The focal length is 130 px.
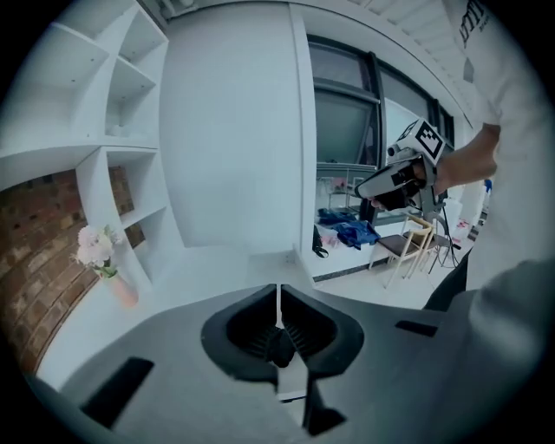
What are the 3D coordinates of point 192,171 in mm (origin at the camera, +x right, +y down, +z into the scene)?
(-556, -340, 749)

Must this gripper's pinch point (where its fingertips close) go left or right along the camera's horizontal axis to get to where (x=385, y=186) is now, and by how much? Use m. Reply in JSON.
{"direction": "right", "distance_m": 0.174}

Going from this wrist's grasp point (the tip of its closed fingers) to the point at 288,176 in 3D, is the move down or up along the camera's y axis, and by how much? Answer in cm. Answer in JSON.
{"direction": "up", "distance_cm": 36.5}

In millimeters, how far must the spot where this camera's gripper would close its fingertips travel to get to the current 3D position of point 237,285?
368

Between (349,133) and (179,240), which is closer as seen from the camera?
(179,240)

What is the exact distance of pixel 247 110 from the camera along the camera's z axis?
26.00 inches

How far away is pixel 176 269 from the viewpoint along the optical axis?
459mm

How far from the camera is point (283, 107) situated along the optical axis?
67.8 centimetres

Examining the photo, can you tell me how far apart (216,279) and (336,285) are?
4.105 ft

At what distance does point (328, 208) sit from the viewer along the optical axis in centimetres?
174.3

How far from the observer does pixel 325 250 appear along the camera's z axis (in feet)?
3.69

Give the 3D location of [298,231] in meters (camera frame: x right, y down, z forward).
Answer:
(0.168, 0.067, 1.027)

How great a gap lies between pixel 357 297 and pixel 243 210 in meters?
1.31

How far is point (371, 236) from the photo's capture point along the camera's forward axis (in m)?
1.19

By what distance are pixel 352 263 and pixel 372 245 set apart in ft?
0.94

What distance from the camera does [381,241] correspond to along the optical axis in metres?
1.15

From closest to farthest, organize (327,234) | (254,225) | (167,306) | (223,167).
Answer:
(167,306)
(223,167)
(254,225)
(327,234)

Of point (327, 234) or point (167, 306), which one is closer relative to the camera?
point (167, 306)

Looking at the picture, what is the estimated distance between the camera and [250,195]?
0.87 meters

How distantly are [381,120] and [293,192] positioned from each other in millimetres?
1309

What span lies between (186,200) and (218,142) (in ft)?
1.50

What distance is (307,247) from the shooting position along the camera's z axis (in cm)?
108.2

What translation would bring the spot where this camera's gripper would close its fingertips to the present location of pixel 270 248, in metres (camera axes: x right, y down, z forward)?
(-0.060, 0.156, 0.941)

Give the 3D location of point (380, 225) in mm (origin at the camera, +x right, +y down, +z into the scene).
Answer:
(1386, 43, 1514)

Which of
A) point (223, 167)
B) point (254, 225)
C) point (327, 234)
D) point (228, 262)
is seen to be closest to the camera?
point (228, 262)

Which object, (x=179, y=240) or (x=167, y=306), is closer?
(x=167, y=306)

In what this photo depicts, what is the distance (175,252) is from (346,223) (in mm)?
1469
